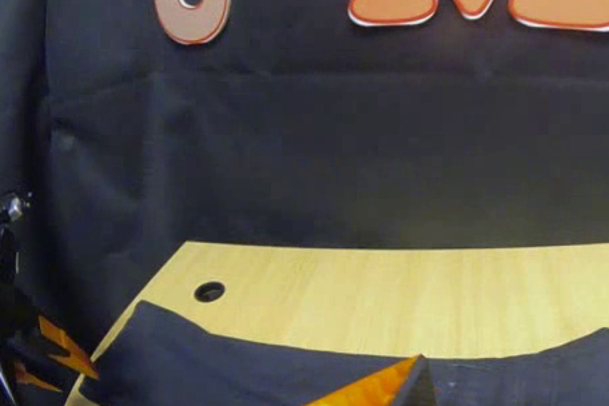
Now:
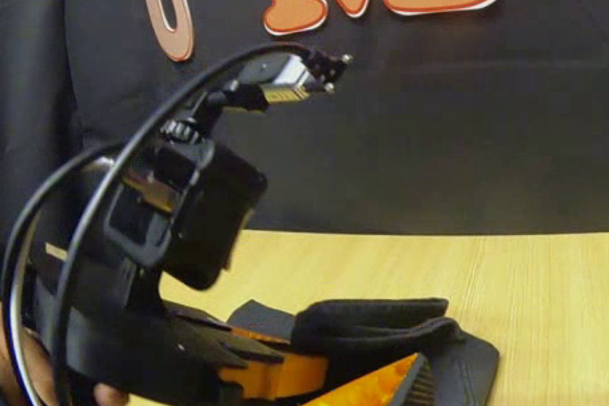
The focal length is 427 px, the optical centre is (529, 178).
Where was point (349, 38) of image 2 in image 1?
[456, 39]
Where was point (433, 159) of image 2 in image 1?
[520, 170]
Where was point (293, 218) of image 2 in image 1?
[329, 231]
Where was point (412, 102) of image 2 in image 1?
[512, 112]
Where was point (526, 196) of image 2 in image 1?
[601, 207]
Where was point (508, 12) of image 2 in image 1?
out of view
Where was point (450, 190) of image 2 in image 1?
[529, 201]
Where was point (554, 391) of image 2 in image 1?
out of view
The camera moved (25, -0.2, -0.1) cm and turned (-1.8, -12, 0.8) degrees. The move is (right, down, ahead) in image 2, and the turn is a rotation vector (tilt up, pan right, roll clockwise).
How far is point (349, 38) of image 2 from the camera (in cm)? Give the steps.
In image 1: (456, 39)
Lens distortion: too large to triangulate
Estimated depth ≈ 50.1 cm
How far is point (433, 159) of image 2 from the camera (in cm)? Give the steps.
In image 1: (520, 170)
Lens distortion: small
With the camera's turn undone = (520, 170) rotated by (1.8, 12, -0.8) degrees = (610, 156)
Shift in x = 610 − 433 = 177 px
Pixels from centre = 610 − 529 = 81 px
Depth = (focal length × move right − pixels from centre × move ahead) ÷ shift = (427 × 25 − 81 × (-0.1)) ÷ 177 = (10675 − (-8.1)) ÷ 177 = 10683.1 ÷ 177 = 60.4 cm
